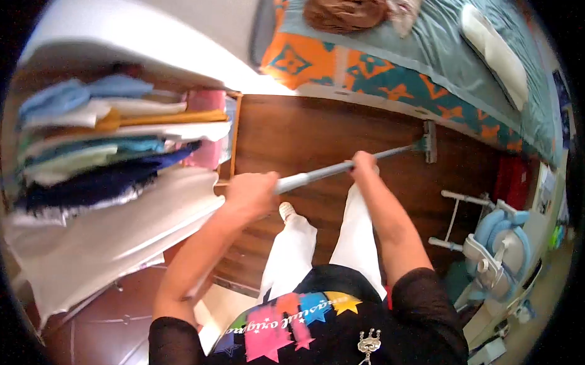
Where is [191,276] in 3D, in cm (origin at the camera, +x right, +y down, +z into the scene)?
(-15.3, 14.5, 24.0)

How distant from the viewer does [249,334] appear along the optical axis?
191 millimetres

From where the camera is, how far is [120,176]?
388 millimetres

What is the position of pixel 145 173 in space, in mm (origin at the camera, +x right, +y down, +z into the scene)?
(-490, -32, 505)

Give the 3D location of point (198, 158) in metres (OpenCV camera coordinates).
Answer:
(-0.579, -0.150, 1.077)

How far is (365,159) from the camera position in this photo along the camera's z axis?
0.487 metres

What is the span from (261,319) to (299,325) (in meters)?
0.060

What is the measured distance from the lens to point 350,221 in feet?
2.543

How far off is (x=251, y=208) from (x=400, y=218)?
10.77 inches

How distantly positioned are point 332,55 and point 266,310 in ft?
2.434

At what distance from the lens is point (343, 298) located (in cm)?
23.3

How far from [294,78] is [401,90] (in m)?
0.450

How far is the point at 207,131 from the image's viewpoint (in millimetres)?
855

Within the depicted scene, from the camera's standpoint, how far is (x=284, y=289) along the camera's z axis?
2.022ft

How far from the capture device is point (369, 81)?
64.4cm

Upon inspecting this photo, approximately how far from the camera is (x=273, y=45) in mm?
584
